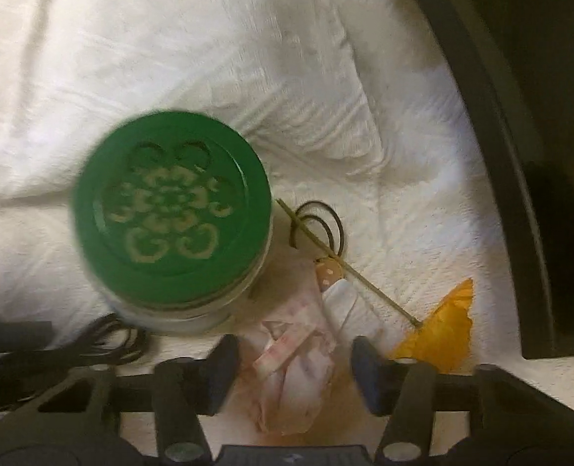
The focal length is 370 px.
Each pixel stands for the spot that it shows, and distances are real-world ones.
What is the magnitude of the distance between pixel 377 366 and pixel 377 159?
14.1cm

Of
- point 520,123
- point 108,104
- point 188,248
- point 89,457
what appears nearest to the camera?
point 89,457

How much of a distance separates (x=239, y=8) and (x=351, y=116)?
9.2 cm

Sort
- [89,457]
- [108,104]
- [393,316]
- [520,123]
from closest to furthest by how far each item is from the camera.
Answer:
[89,457] → [520,123] → [108,104] → [393,316]

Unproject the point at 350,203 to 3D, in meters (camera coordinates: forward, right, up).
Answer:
(0.211, 0.037, 0.017)

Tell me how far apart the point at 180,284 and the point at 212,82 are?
0.111 m

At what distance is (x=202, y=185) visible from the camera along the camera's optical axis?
0.384ft

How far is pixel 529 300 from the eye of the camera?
14.5 centimetres

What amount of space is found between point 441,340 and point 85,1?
316mm

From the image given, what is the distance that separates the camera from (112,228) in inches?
4.20

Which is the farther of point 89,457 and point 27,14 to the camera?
point 27,14

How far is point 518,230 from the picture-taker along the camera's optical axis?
15.0cm

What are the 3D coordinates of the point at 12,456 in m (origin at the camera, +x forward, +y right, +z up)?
(0.042, -0.050, -0.038)

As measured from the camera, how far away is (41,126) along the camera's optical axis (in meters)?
0.170

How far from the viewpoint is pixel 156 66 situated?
0.170 metres

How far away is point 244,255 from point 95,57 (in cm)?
15.9

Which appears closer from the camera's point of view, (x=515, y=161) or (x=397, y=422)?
(x=397, y=422)

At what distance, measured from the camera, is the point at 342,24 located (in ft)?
0.687

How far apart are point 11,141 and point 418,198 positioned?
0.250 metres

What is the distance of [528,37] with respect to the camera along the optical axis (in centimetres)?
12.6

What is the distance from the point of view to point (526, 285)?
0.479 ft

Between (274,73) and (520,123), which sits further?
(274,73)

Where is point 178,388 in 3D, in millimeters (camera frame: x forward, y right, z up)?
(77, -25, -36)
